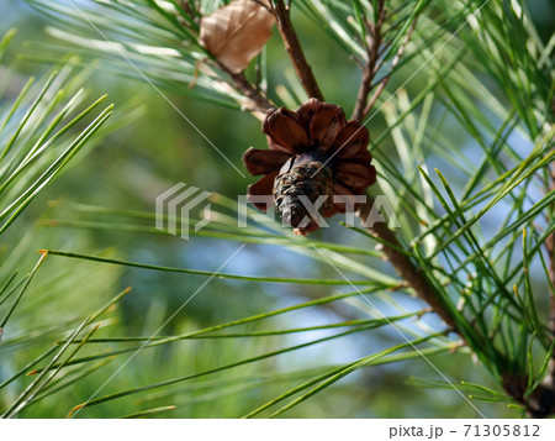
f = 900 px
shallower of the pine cone at 310,161 and point 125,58: The pine cone at 310,161.
point 301,124 camera range: 25.9 cm.
point-to-point distance point 125,58–the pine cone at 310,161: 10.2 cm.
point 522,93 depth from viewpoint: 30.3 cm.
point 99,22 distance from viewpoint: 32.8 cm.
Euclidean distance point 99,22 to point 522,93: 15.2 cm.
